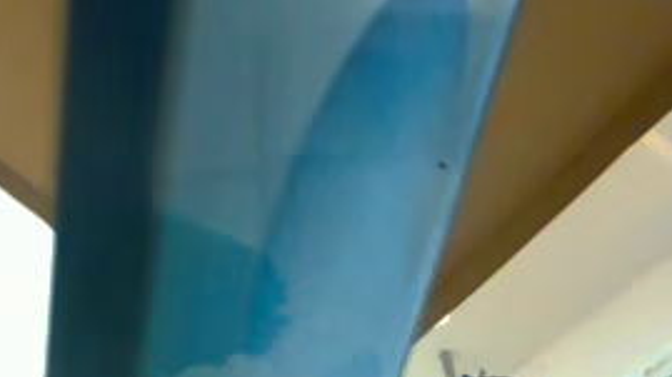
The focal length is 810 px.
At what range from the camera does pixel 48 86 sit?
3.021 ft

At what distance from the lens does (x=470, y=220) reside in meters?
1.02

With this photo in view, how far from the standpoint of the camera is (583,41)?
914 millimetres

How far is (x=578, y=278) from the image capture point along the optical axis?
295.5 cm

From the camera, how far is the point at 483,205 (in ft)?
3.32

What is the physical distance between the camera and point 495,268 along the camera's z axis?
105.6 cm

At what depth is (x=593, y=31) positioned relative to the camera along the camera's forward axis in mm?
909

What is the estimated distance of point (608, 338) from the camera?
9.669 ft
